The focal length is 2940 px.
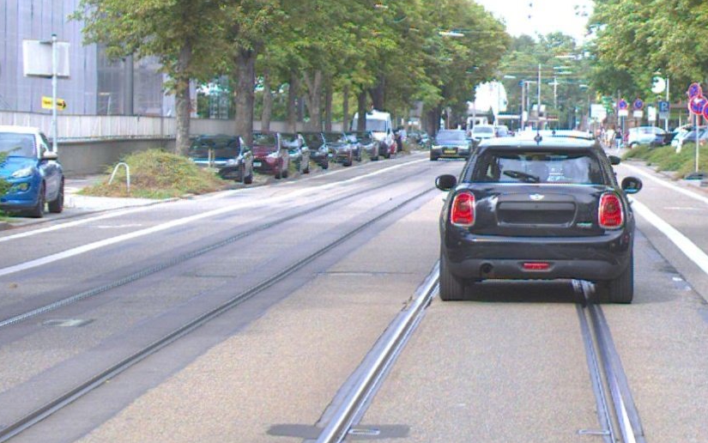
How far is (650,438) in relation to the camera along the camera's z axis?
1475 cm

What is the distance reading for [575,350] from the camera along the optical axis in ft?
65.1

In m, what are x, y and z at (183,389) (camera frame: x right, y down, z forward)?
(-0.97, 0.94, 16.75)

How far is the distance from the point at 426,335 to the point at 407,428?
6839mm

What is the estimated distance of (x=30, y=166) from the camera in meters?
48.3

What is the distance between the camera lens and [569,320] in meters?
22.6

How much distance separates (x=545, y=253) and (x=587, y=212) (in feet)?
1.61

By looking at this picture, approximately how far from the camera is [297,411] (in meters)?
15.6

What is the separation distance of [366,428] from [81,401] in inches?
78.1

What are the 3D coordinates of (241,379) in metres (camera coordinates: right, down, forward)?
(-0.66, 0.93, 17.41)

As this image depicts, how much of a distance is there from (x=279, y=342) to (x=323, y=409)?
4.63m

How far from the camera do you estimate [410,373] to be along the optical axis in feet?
59.2

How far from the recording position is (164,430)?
14.6 m

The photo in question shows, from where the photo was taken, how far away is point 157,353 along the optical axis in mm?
19555

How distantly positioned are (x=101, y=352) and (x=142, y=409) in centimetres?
388

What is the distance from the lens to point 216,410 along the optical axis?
614 inches

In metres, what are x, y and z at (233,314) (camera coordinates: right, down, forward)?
(-0.95, 0.74, 23.50)

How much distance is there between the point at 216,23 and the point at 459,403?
58.4 meters
